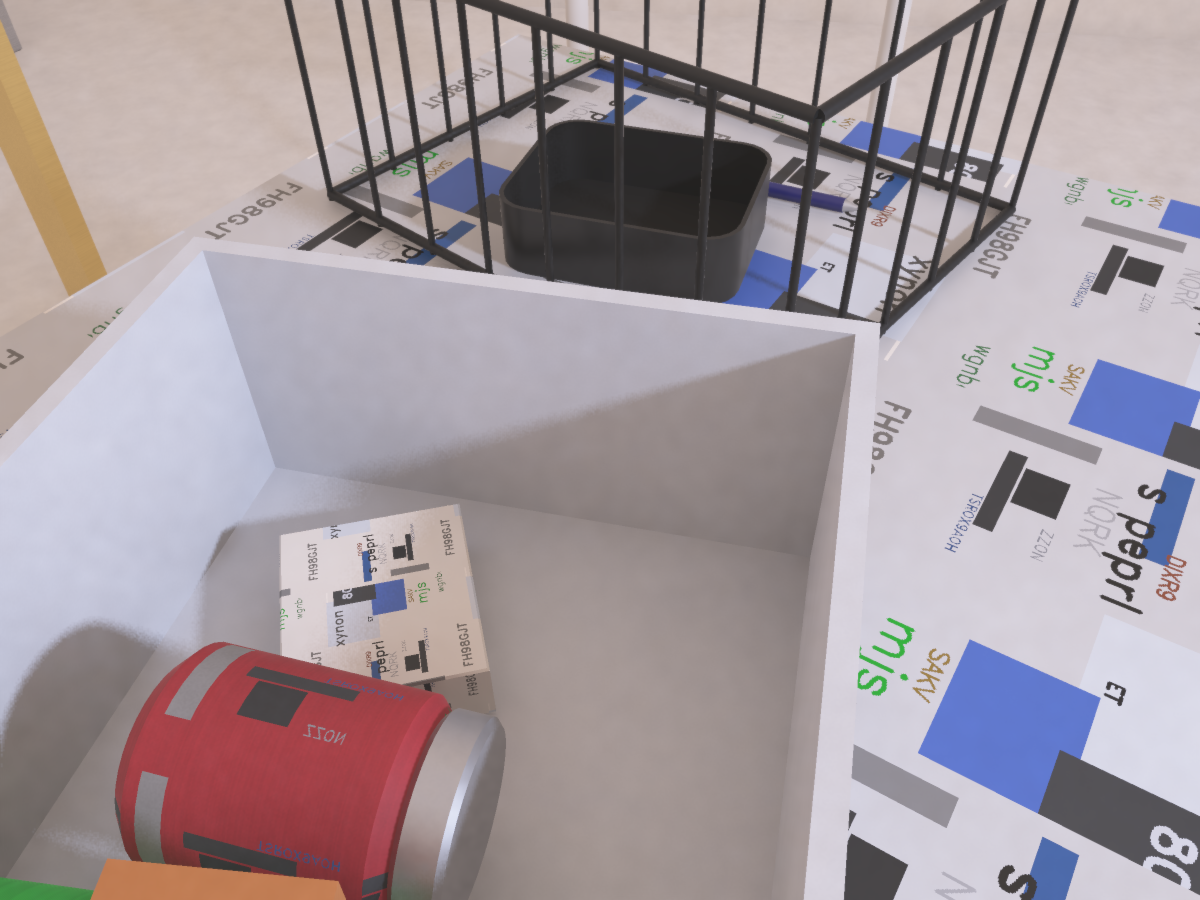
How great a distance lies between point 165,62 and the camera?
266.7 cm

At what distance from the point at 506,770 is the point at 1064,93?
2.600m

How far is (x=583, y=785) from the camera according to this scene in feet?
1.151

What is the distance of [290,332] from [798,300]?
28.2cm

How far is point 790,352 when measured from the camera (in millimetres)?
353

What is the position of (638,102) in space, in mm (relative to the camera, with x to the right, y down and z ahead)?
(28, -253, 736)

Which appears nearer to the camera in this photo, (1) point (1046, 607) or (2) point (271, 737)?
(2) point (271, 737)

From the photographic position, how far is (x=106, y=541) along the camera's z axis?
1.164 feet

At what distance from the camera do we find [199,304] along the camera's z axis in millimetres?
388

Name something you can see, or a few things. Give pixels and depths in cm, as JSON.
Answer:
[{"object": "tray", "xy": [647, 203], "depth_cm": 62.9}]

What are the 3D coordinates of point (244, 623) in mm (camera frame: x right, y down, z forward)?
(-142, 69, 403)

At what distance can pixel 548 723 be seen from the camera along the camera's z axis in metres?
0.369

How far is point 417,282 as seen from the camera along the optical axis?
37.1 cm

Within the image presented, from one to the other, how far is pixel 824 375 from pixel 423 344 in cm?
15.2

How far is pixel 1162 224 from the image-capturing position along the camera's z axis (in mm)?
609

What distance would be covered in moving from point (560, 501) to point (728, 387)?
4.01 inches

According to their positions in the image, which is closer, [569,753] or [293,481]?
[569,753]

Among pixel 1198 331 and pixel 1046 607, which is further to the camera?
pixel 1198 331
